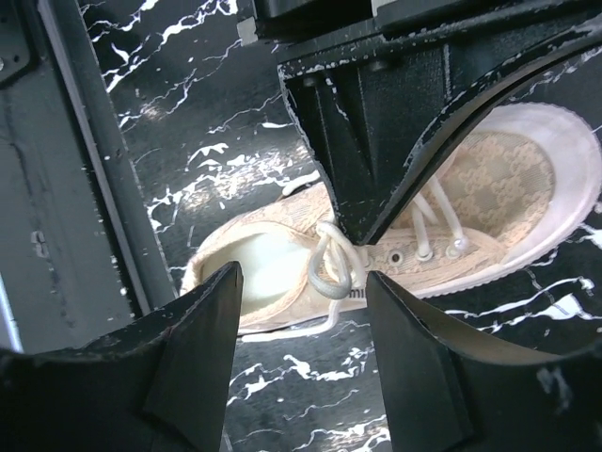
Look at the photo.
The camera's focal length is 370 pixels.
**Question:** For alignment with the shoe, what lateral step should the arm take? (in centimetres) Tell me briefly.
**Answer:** Approximately 11.5 centimeters right.

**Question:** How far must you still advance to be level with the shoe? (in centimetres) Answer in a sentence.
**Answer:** The shoe is 6.1 centimeters ahead.

